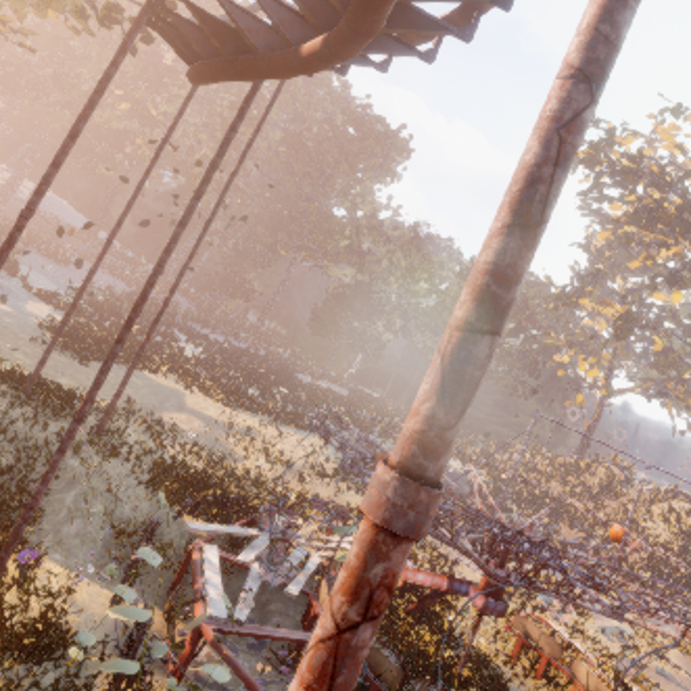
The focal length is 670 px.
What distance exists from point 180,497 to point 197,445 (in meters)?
5.15

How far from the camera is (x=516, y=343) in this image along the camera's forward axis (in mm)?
78571

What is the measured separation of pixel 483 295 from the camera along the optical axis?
1.89 meters

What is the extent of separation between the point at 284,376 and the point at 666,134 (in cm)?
2828

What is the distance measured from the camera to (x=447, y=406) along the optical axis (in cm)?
190

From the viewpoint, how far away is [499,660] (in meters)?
17.7

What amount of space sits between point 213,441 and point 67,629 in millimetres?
14129

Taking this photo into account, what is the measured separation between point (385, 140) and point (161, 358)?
141ft

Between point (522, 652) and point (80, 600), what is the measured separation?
11245 millimetres

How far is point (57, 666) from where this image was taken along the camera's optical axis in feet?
38.0

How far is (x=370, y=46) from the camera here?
7.08 meters

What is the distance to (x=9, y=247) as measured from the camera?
11.0 m

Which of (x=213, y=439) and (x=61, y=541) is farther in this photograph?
(x=213, y=439)

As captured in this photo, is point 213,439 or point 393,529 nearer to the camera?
point 393,529

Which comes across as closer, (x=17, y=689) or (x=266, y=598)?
(x=17, y=689)

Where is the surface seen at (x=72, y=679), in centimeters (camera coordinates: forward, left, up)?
(1118, 372, -454)

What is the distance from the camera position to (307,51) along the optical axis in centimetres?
718

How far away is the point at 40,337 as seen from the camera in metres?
27.0

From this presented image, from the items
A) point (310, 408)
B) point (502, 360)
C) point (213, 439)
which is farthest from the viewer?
point (502, 360)

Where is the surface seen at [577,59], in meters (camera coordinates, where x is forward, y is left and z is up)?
(1.87, -0.72, 0.88)

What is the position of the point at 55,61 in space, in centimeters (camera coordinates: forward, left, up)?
(5655, 2405, 2416)

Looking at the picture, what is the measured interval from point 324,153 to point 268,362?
90.1 feet

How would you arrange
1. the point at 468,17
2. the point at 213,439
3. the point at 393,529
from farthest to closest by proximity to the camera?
the point at 213,439, the point at 468,17, the point at 393,529
